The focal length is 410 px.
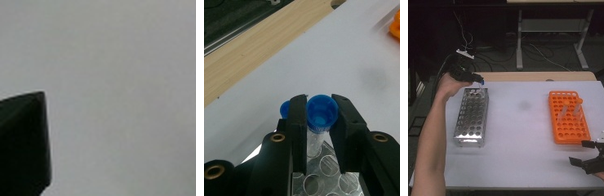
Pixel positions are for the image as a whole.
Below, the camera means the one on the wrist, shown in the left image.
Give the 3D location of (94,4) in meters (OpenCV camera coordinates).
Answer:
(-0.002, -0.064, 0.285)

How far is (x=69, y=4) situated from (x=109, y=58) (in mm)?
68

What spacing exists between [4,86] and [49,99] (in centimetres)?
3.9

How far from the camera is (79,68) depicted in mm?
257

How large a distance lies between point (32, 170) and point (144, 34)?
17.3 centimetres

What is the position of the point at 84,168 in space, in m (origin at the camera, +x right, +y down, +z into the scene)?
(-0.005, 0.035, 0.214)

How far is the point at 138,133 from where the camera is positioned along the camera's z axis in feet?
0.69

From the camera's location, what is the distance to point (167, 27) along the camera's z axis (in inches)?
9.57

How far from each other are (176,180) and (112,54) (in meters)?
0.09

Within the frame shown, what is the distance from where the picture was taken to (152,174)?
0.19 m

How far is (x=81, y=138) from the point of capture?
0.23 m

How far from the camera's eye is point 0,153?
80mm

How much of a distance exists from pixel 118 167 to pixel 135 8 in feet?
0.36

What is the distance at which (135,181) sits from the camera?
0.645 ft

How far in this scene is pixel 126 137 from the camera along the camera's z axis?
0.698 ft

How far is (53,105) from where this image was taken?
0.25m

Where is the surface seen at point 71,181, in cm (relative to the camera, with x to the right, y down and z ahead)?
(-1.2, 4.2, 21.4)
